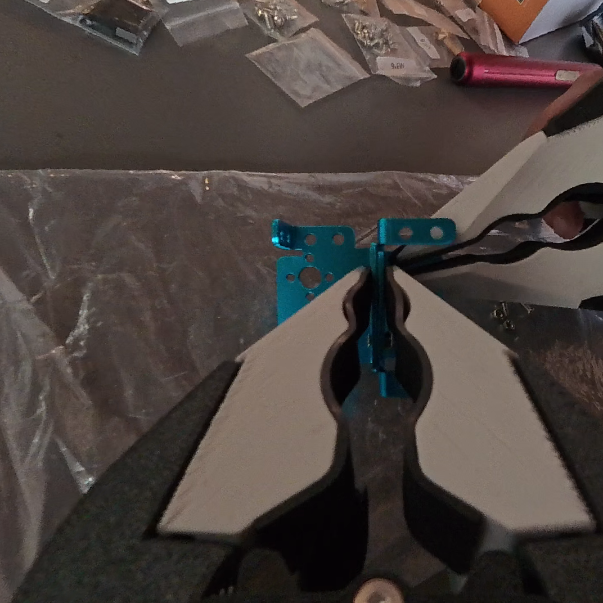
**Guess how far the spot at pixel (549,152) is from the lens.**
In this image, the depth of the spot at pixel (549,152) is roughly 13.8 centimetres.

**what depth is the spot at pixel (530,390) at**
The spot at pixel (530,390) lies at roughly 7.9 centimetres from the camera.

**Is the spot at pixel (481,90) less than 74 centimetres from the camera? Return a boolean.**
True

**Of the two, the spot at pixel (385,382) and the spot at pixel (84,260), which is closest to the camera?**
Comparing the spot at pixel (385,382) with the spot at pixel (84,260), the nearer to the camera is the spot at pixel (385,382).

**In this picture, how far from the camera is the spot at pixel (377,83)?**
From the viewpoint of this photo, the spot at pixel (377,83) is 26.7 centimetres away.

